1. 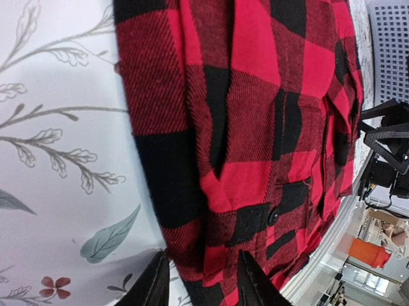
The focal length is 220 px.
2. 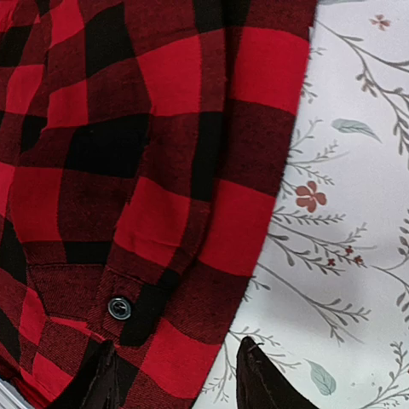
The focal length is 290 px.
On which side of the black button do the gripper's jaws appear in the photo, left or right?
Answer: right
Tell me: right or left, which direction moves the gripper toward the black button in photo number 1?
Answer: right
